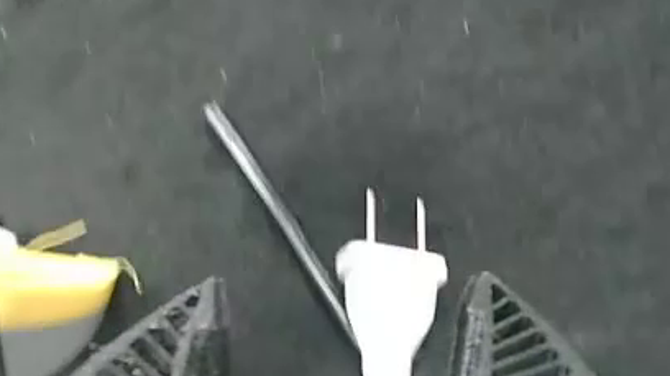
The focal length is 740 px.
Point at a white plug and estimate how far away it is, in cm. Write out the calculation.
Pixel: (391, 283)
Opposite edges: (349, 319), (435, 302)
Span in the image = √((435 - 349)² + (319 - 302)²) = 88 px
Real span ≈ 2.0 cm
Distance = focal length · real span / span in the image = 740 · 2.0 / 88 = 16.8 cm
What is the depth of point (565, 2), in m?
0.195
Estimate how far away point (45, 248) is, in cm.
19.9
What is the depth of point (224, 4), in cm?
21.4
